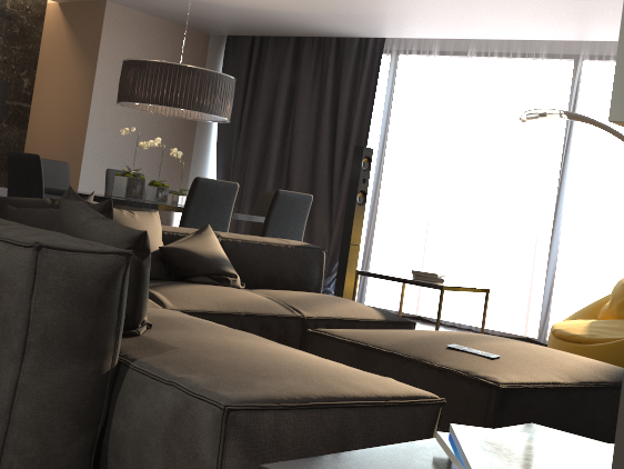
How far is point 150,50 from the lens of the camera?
953cm

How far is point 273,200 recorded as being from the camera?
21.7ft

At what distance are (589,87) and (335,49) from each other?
2.58m

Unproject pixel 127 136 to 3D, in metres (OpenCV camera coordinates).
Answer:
(-1.74, -0.94, 9.46)

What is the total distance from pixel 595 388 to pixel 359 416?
49.9 inches

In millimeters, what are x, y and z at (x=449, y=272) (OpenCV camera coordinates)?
(1237, 345, 8750)

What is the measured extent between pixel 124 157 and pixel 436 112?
9.81ft

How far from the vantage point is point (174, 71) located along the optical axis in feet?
22.0

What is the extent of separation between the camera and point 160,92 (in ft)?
22.1

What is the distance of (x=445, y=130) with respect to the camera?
347 inches

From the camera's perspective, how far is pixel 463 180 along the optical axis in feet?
28.6

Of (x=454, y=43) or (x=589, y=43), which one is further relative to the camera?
(x=454, y=43)

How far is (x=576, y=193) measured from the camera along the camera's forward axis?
26.4 feet

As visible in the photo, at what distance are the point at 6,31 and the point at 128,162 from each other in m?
1.67

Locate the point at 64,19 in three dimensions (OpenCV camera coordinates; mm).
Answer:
(-2333, -2050, 9497)

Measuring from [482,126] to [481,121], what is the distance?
0.04 meters

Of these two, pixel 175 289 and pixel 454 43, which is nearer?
pixel 175 289

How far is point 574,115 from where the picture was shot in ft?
21.4

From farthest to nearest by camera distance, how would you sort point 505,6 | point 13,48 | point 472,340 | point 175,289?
point 13,48
point 505,6
point 175,289
point 472,340

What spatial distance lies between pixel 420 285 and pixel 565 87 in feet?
12.3

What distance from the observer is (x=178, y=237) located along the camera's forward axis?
4875 millimetres

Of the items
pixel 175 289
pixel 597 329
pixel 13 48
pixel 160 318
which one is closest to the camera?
pixel 160 318

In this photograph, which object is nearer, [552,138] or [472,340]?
[472,340]
